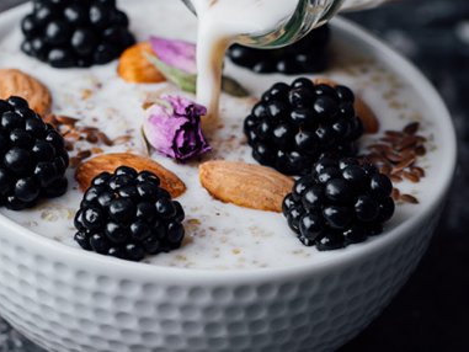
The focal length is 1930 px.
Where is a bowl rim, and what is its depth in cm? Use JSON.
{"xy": [142, 268], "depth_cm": 39.5}
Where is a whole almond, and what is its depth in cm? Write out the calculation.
Pixel: (131, 161)
Opposite edges: (80, 165), (184, 184)
Apparent size = √((184 - 80)² + (184 - 165)²) = 106 px
Physical size ≈ 2.3 cm
Depth = focal length × physical size / apparent size = 1930 × 2.3 / 106 = 41.9 cm
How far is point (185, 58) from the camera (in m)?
0.459
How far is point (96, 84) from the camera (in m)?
0.457
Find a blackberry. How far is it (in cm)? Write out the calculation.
Pixel: (302, 124)
Opposite edges: (248, 137), (355, 113)
Apparent size = √((355 - 248)² + (137 - 113)²) = 110 px
Physical size ≈ 2.4 cm
Depth = focal length × physical size / apparent size = 1930 × 2.4 / 110 = 42.1 cm
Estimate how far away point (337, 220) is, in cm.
40.0
